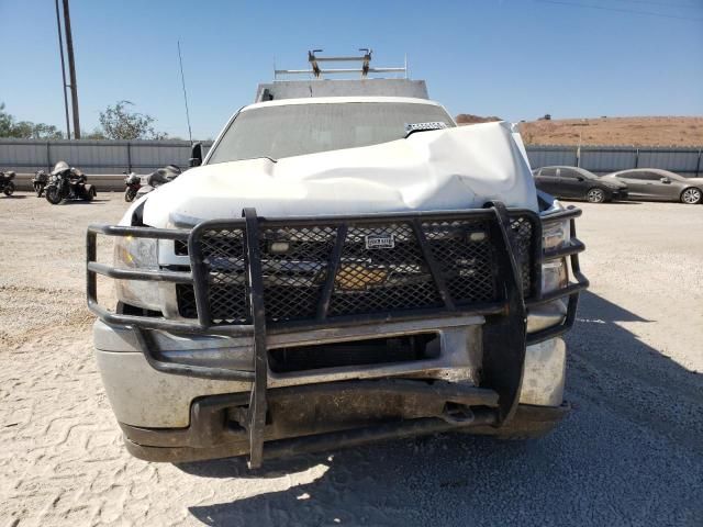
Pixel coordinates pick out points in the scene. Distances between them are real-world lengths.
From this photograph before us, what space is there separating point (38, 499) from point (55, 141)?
27726mm

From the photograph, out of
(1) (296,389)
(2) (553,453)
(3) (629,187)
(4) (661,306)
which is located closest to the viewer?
(1) (296,389)

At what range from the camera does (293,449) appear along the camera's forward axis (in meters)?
2.05

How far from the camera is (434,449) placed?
2.90 meters

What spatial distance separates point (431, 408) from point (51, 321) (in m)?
4.32

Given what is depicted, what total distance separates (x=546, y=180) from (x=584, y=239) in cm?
993

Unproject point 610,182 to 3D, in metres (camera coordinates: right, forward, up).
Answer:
(9.12, 18.64, 2.85)

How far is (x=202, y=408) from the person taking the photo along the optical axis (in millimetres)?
2002

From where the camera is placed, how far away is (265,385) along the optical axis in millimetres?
1871

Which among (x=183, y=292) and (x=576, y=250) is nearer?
(x=183, y=292)

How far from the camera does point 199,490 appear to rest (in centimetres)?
254

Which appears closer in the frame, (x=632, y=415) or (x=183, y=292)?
(x=183, y=292)

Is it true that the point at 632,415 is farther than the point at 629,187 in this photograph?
No

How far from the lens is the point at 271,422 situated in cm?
210

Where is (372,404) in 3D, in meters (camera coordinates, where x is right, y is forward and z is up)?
(0.09, 2.15, -0.57)

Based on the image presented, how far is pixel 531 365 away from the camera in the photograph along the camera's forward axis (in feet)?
7.43

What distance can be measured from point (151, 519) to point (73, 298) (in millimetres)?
4227

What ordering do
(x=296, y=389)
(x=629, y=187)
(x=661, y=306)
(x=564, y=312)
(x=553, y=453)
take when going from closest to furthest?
(x=296, y=389), (x=564, y=312), (x=553, y=453), (x=661, y=306), (x=629, y=187)

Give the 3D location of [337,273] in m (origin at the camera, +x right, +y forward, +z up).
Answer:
(-0.05, 2.00, -0.04)

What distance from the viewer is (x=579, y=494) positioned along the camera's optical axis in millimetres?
2504

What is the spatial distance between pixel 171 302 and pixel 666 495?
2.40 metres

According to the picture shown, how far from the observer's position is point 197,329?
1901mm

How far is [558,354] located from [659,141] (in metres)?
65.1
